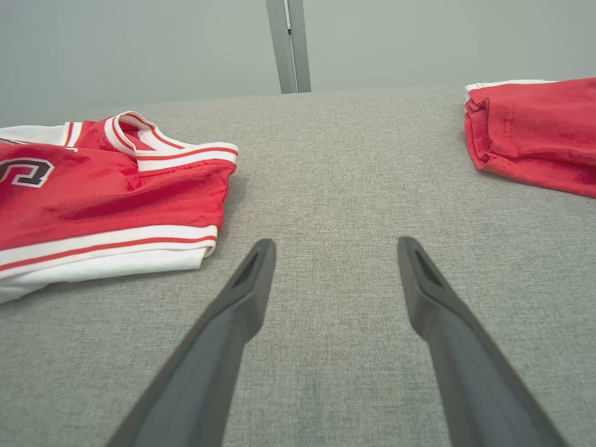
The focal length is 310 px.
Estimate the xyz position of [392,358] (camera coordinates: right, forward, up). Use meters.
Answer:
(0.048, 0.153, -0.069)

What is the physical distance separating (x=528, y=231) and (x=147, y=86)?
2.760 ft

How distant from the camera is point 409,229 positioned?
0.204 m

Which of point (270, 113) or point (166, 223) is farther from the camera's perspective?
point (270, 113)

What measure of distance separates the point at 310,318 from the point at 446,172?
165mm

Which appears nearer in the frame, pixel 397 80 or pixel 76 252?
pixel 76 252

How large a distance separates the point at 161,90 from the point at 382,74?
0.535m

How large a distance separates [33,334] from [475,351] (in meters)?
0.234

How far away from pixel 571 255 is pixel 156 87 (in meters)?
0.854

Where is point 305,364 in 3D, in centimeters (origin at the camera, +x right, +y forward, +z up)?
(0.4, 15.7, -7.2)

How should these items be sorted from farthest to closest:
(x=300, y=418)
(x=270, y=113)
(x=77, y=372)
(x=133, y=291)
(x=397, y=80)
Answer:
(x=397, y=80)
(x=270, y=113)
(x=133, y=291)
(x=77, y=372)
(x=300, y=418)

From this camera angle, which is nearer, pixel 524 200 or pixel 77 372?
pixel 77 372

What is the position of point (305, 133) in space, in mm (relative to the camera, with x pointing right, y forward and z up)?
(8, 312, 91)

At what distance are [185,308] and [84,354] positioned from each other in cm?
5.8

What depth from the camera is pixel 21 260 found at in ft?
0.627

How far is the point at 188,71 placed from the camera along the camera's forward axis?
0.732m

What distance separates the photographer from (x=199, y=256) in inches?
7.79

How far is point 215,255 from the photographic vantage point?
208 mm

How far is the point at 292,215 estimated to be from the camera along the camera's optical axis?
0.226 meters

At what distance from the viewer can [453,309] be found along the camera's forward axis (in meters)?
0.072

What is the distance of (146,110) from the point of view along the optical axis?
428 mm

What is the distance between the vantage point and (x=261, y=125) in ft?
1.116

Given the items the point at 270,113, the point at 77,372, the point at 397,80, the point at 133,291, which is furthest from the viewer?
the point at 397,80
